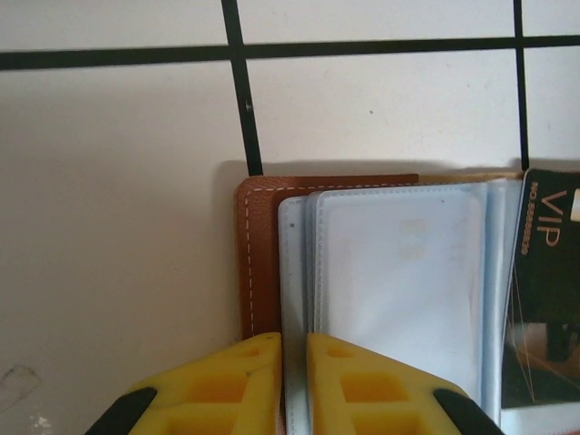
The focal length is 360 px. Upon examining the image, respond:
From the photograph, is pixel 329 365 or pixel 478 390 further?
pixel 478 390

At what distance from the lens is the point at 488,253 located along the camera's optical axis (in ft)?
0.373

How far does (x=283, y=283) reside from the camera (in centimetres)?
9.3

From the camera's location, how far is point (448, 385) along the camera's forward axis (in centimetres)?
6.4

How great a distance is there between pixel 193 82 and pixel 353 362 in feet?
0.243

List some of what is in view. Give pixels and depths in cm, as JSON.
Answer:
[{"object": "brown cover", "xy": [259, 254], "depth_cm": 9.4}]

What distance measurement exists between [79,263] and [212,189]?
0.115 feet

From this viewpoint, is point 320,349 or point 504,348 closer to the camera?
point 320,349

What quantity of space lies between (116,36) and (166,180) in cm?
3.4

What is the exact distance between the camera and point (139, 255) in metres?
0.087

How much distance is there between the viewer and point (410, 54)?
0.109 m

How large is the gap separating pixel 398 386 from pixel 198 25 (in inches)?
3.59

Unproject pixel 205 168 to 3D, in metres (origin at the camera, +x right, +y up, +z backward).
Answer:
(-0.021, 0.012, -0.090)

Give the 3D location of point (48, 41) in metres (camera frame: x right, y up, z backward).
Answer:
(-0.052, 0.038, -0.077)

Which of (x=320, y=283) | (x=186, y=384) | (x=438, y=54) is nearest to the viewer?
(x=186, y=384)

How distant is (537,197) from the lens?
12.3 cm

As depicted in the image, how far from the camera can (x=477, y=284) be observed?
0.359 ft

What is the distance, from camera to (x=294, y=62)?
96 mm
